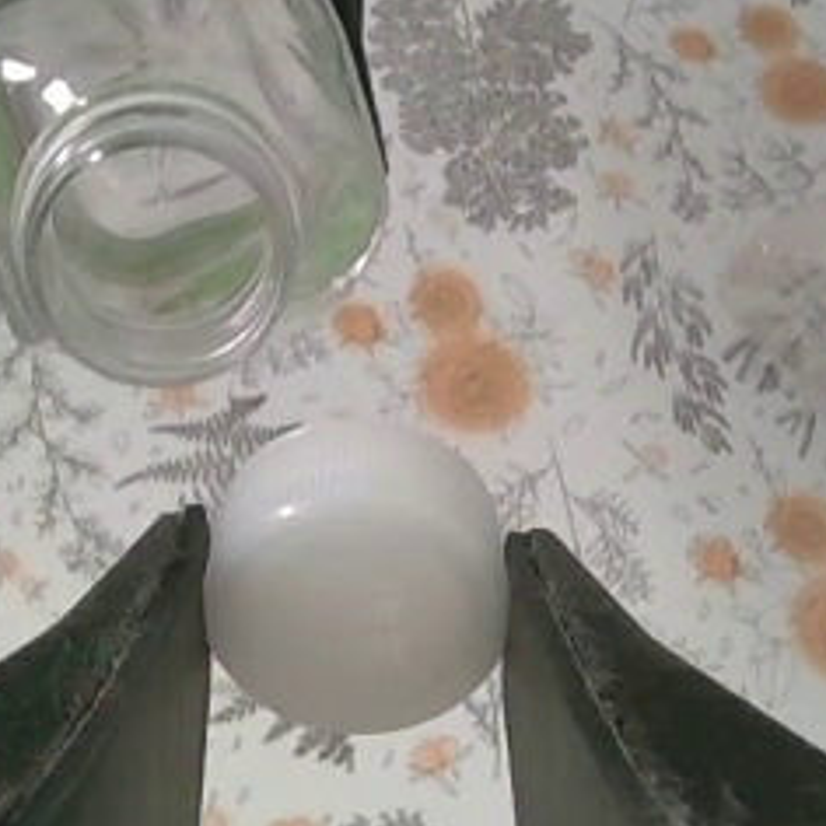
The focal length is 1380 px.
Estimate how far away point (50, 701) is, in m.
0.094
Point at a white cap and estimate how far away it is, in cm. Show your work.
Location: (355, 572)
Edge pixels: (357, 421), (357, 733)
Span in the image = 733 − 421 = 312 px
Physical span ≈ 3.3 cm
Distance from the camera = focal length × physical span ÷ span in the image = 1380 × 3.3 ÷ 312 = 14.6 cm
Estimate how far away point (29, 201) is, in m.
0.178
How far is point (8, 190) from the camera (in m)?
0.180
